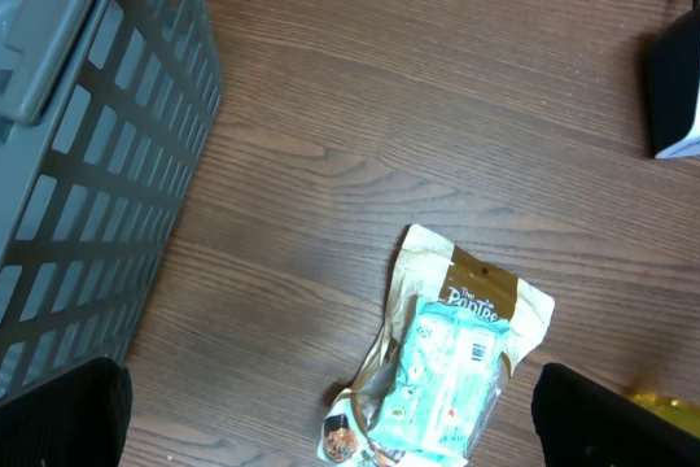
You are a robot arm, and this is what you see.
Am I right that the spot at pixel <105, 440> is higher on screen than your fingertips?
No
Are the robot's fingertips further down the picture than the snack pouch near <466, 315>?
Yes
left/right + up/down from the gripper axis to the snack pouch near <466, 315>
11.7 centimetres to the right and 14.1 centimetres down
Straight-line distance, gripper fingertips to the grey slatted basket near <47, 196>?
Approx. 14.2 centimetres
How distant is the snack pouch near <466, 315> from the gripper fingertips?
Approx. 28.0 centimetres
